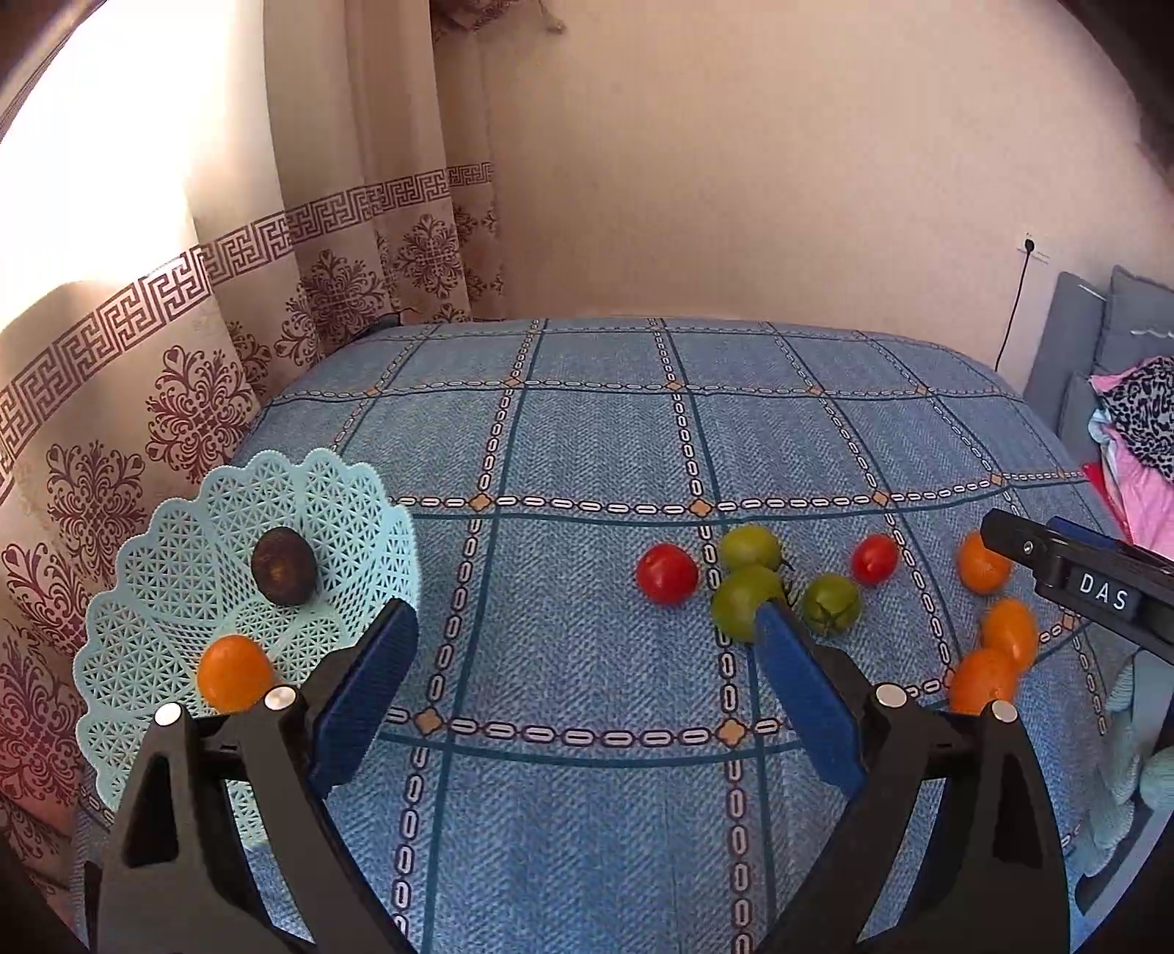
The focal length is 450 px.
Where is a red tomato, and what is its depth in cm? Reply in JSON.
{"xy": [666, 571], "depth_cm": 20.4}
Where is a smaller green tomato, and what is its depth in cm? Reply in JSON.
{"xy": [748, 544], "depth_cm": 21.0}
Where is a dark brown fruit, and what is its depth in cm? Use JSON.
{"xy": [283, 564], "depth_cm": 19.5}
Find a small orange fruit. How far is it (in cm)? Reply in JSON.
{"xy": [234, 674], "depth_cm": 14.4}
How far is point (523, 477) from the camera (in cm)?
27.4
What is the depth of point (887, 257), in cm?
85.6
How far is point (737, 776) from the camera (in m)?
0.147
